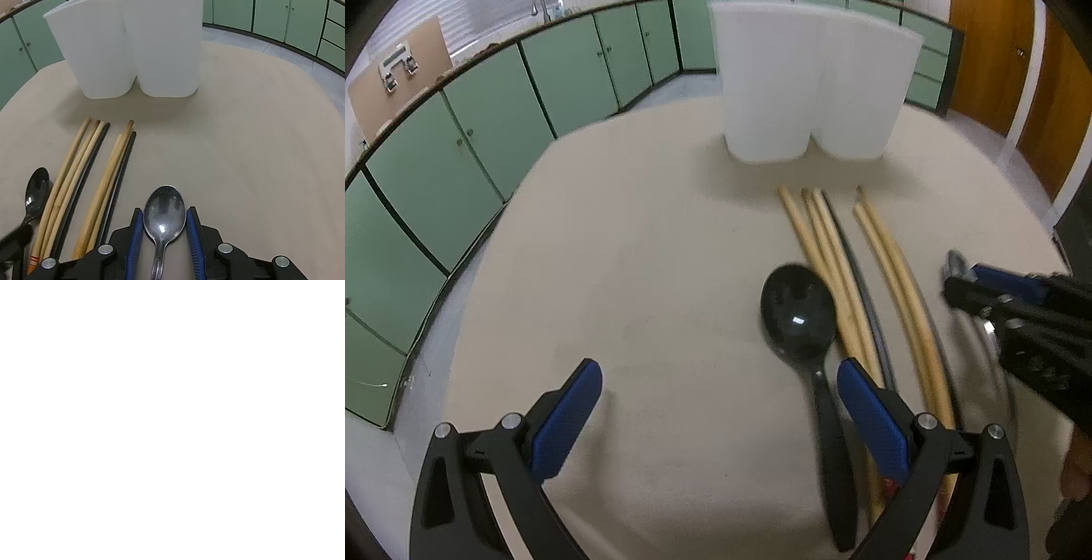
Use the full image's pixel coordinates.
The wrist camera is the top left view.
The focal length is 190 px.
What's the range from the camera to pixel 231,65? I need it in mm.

246 mm.

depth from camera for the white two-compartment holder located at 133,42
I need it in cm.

15.5 cm.

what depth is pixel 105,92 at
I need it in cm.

20.5 cm.

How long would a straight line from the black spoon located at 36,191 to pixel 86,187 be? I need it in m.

0.046 m.

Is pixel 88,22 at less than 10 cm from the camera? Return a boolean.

False

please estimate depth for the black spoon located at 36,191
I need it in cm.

12.5 cm.

